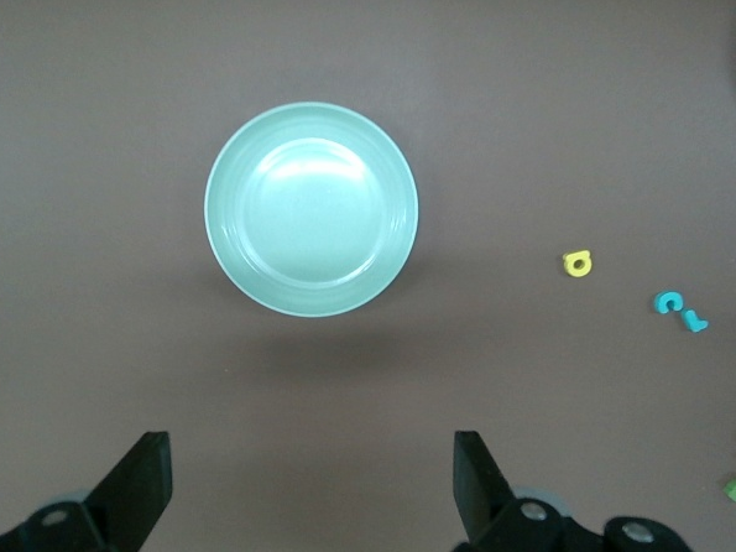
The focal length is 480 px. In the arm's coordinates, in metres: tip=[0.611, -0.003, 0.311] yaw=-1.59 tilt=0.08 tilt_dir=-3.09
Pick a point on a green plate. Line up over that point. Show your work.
Green plate: at (311, 209)
Spot straight below the gripper: (331, 270)
Offset right in the picture ≈ -0.019 m
Offset up in the picture ≈ 0.059 m
Picture right, in the arm's axes = (cos(yaw), sin(yaw)) = (cos(-1.59), sin(-1.59)) = (-0.019, -1.000)
Picture up, in the arm's axes = (-sin(yaw), cos(yaw)) = (1.000, -0.019)
Move = offset right · picture right + offset up · picture up = -0.019 · (-0.019, -1.000) + 0.059 · (1.000, -0.019) = (0.059, 0.018) m
Target = tip + move = (0.611, -0.003) + (0.059, 0.018) = (0.670, 0.015) m
Distance to move = √(0.059² + 0.018²) = 0.062 m
Already lined up (within 0.02 m)? 0.062 ≥ 0.02, so no
